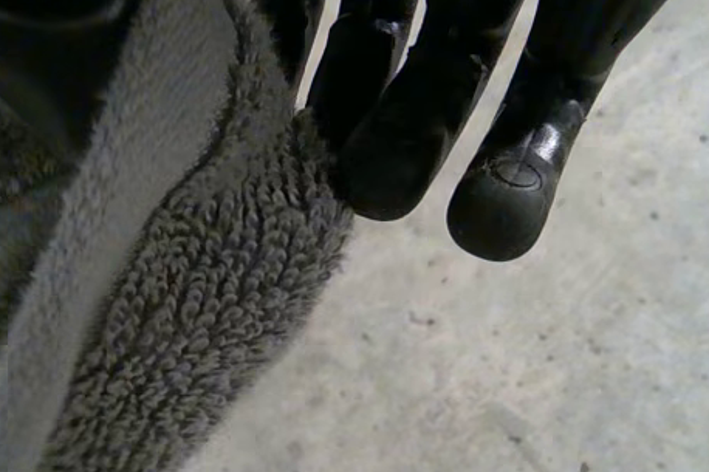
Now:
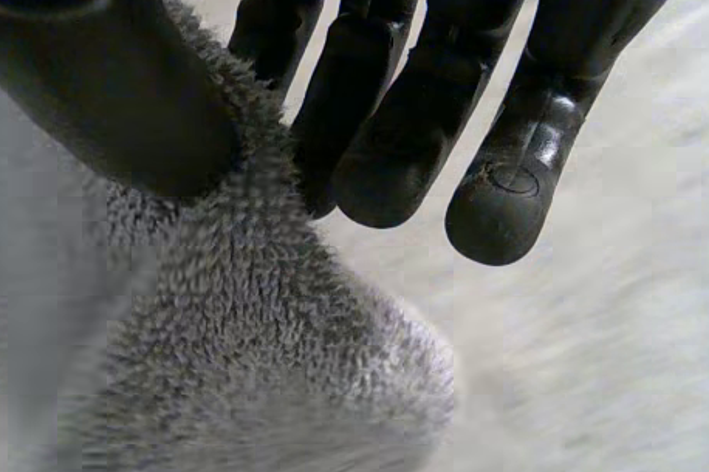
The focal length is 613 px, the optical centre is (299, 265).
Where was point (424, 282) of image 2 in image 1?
[421, 323]
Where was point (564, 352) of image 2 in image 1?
[560, 381]
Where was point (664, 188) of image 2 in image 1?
[630, 223]
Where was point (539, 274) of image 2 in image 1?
[528, 308]
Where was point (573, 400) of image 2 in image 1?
[575, 427]
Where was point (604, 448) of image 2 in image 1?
out of view
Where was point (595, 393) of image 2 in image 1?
[595, 419]
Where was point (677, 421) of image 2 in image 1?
[675, 440]
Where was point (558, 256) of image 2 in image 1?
[543, 290]
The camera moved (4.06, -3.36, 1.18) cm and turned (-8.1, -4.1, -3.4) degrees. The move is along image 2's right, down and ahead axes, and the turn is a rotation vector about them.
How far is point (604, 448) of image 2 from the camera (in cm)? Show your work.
Same point in image 1: out of view, so can't triangulate
Estimated depth ≈ 52.4 cm
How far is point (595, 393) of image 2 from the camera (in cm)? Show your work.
Same point in image 1: (595, 419)
Lens distortion: small
Corrected for the turn = (595, 419) rotated by (8.1, 4.1, 3.4) degrees = (635, 352)
Shift in y = 352 − 393 = -41 px
Pixels from centre = 352 − 265 = 87 px
Depth = (focal length × move down − pixels from centre × move ahead) ÷ shift = (613 × (-3.36) − 87 × 1.18) ÷ (-41) = (-2059.68 − 102.66) ÷ (-41) = -2162.34 ÷ (-41) = 52.7 cm
